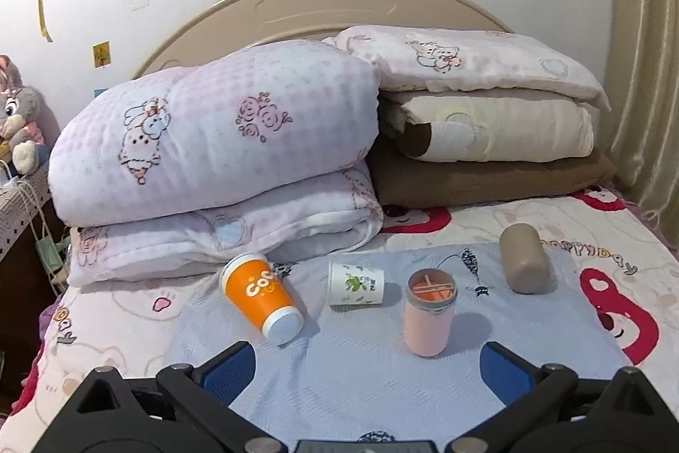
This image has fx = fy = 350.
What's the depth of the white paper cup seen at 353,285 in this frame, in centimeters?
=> 50 centimeters
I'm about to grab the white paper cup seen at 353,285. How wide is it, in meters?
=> 0.06 meters
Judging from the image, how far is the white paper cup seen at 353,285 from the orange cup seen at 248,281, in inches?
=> 6 inches
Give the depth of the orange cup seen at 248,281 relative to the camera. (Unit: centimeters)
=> 49 centimeters
